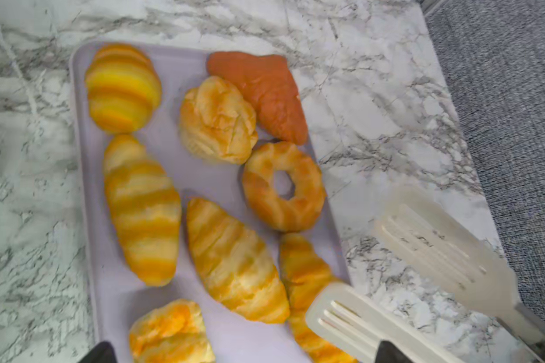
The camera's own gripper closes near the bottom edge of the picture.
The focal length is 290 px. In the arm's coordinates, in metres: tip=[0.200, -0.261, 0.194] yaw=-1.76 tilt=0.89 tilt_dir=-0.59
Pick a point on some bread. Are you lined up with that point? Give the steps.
Bread: pixel (141, 212)
Going straight down, the gripper lands at: (155, 325)
Error right in the picture ≈ -0.018 m
Error up in the picture ≈ 0.083 m
Picture right, in the arm's axes = (cos(yaw), sin(yaw)) = (cos(-1.76), sin(-1.76)) = (-0.188, -0.982)
Picture up, in the arm's axes = (-sin(yaw), cos(yaw)) = (0.982, -0.188)
Move = error right * picture right + error up * picture up = -0.018 * (-0.188, -0.982) + 0.083 * (0.982, -0.188) = (0.085, 0.002) m
New position = tip + move = (0.200, -0.261) + (0.085, 0.002) = (0.285, -0.259) m
Distance to move = sqrt(0.085^2 + 0.002^2) = 0.085 m
Lined up (within 0.02 m)? 0.085 >= 0.02, so no
